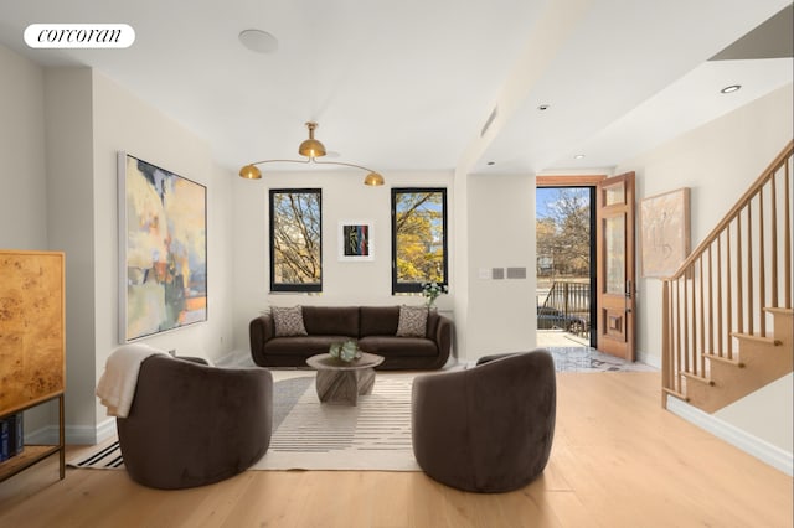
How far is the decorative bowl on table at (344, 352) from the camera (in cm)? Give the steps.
Edges: (328, 351), (360, 351)
Physical span: about 27.8 cm
Span in pixels = 360 - 328 = 32 px
Focal length: about 390 px
Depth = focal length * physical span / span in pixels = 390 * 27.8 / 32 = 338.8 cm
